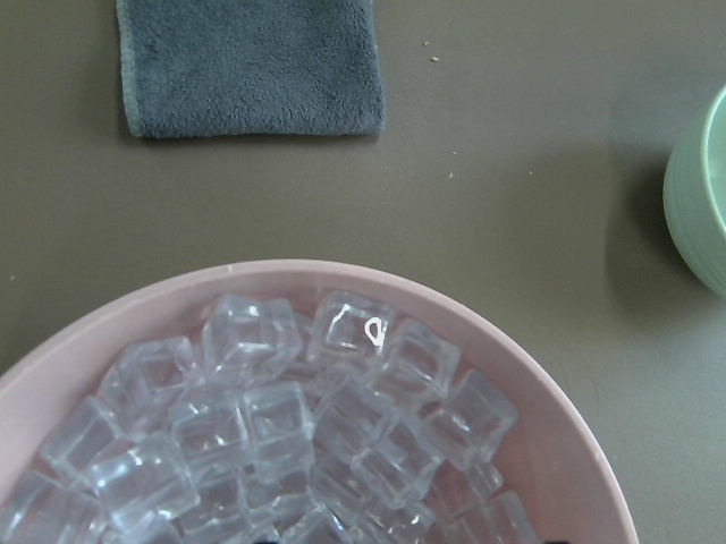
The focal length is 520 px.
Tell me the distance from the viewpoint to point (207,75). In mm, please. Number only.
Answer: 249
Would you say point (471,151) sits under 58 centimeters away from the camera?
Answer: yes
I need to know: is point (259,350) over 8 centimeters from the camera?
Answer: yes
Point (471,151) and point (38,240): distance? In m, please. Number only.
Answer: 0.21
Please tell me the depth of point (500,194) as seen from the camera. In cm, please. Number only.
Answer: 28
